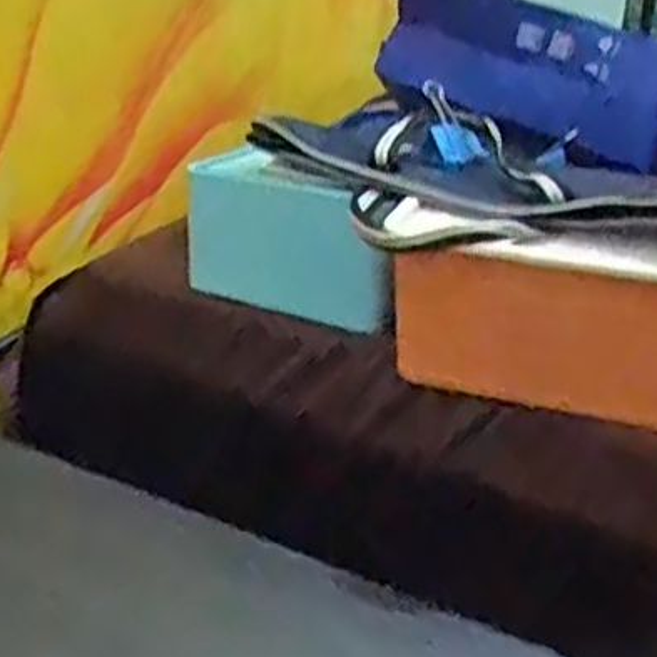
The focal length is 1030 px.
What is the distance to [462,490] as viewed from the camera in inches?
25.86

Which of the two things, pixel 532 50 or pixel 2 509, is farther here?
pixel 532 50

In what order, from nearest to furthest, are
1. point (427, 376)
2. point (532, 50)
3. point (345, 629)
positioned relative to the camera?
point (345, 629) → point (427, 376) → point (532, 50)

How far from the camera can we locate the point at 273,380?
73.0 centimetres

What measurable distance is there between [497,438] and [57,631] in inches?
11.66

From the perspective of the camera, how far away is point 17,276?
0.890 meters

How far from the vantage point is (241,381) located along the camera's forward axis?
0.741 metres

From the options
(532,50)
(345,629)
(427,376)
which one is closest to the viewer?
(345,629)

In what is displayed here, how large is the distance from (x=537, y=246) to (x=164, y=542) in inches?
12.31

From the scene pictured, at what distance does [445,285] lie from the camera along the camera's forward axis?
0.654m

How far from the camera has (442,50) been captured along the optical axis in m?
0.979

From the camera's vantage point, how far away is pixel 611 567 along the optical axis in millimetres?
610

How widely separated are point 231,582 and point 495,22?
1.810 feet

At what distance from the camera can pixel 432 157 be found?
0.772 meters

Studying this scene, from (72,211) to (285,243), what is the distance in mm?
319

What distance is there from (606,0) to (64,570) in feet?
4.550

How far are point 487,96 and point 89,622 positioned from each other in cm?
59.5

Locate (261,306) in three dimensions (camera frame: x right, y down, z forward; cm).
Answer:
(-5.0, -1.6, 78.0)

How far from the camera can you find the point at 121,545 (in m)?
0.688

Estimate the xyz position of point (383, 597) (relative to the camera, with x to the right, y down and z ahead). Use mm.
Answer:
(35, 173, 655)

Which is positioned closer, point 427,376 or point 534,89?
point 427,376

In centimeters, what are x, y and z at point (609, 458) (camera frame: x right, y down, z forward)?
(17.0, 7.9, 61.3)

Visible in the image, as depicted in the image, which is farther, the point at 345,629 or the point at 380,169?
the point at 380,169
